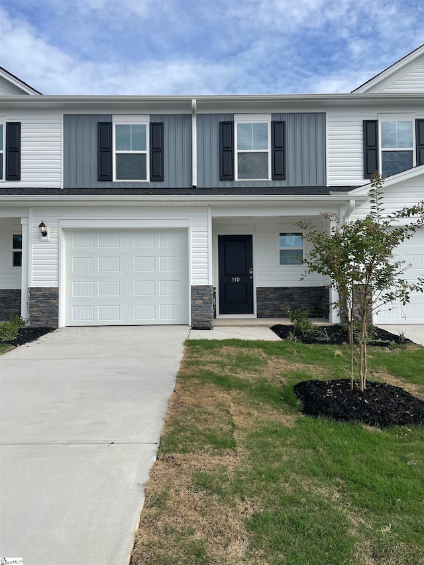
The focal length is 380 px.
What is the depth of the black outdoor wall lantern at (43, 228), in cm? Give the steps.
Endpoints: (42, 220), (44, 237)
True size ~ 38.8 cm
Apparent size = sqrt((44 - 42)**2 + (237 - 220)**2) = 17 px
Distance = focal length * true size / apparent size = 380 * 38.8 / 17 = 867.3 cm
